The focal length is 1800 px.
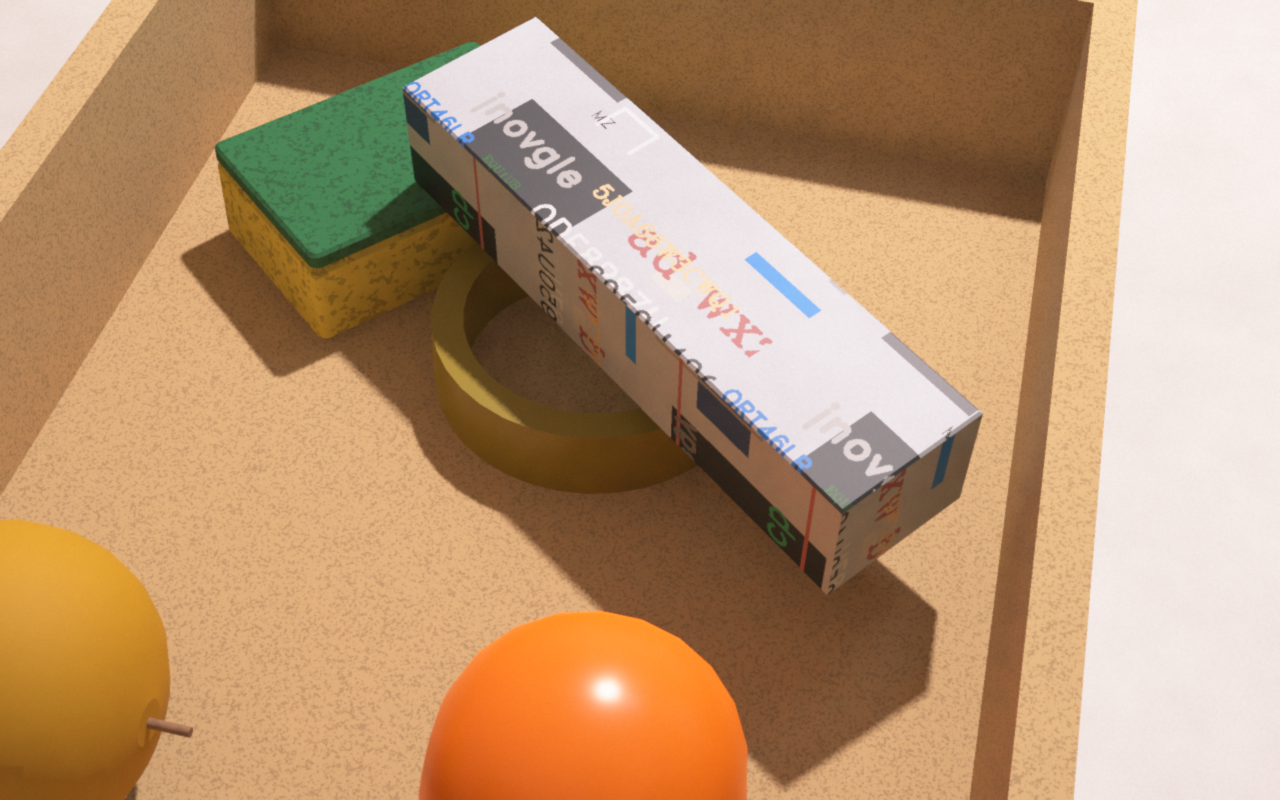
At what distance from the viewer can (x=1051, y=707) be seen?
0.383 metres

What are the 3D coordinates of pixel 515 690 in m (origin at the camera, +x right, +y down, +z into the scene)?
(-0.026, 0.061, 0.378)

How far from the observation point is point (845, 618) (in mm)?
484

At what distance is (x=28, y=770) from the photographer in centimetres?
38.2

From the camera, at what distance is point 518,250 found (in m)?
0.504

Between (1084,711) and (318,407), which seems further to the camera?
(318,407)

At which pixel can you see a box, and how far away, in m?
(692, 303), 0.464 m

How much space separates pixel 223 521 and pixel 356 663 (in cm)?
6.2

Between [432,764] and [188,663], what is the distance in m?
0.110

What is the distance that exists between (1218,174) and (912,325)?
139 millimetres

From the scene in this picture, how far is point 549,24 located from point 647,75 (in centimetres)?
3.7

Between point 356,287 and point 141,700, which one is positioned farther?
point 356,287

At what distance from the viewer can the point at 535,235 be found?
48.9 centimetres

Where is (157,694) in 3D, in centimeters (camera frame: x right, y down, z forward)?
(-11.1, 6.7, 41.3)

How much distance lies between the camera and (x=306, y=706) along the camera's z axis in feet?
1.508

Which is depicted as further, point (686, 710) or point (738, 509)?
point (738, 509)

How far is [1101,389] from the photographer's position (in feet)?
1.463

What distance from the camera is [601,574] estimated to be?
1.612 feet
